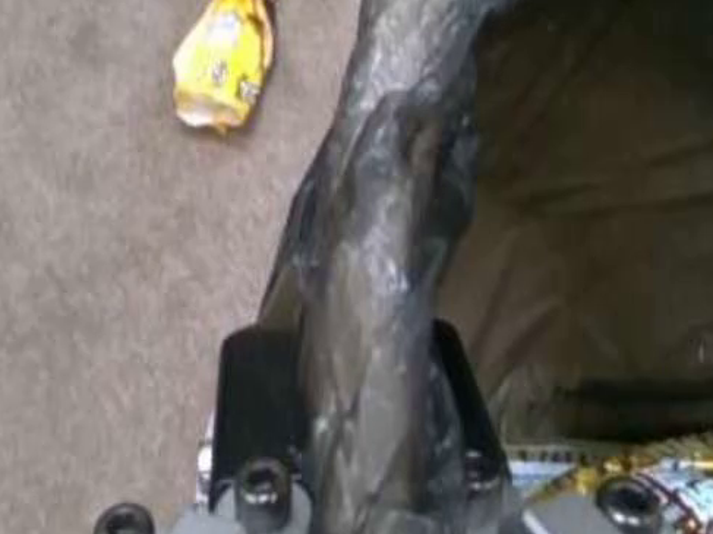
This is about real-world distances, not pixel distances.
What distance is there between pixel (109,457) and pixel (30,145)?
22.2 centimetres
distance from camera to pixel (133,268)?
52.6 centimetres
Could you estimate how far pixel (122,104) is from the camera?
59.7 centimetres
Work out how far pixel (109,457) is from the camera's viewpoint.
46.1 centimetres
